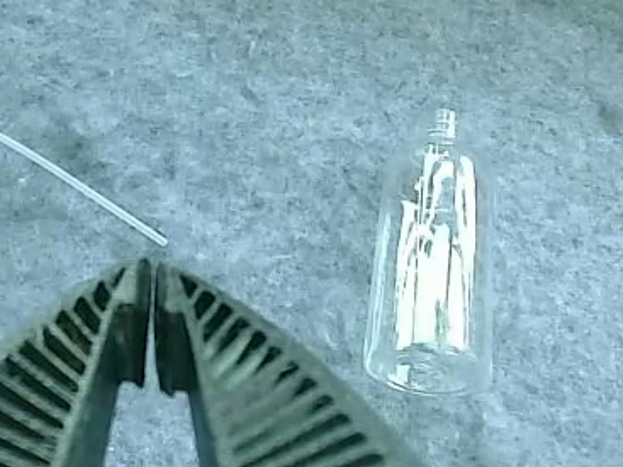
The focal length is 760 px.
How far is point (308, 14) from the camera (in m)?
0.366
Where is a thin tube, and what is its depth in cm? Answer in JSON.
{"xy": [11, 143], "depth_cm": 29.0}
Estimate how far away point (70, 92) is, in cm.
31.6
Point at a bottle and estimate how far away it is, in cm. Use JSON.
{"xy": [430, 313], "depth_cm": 28.8}
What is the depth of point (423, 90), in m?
0.353
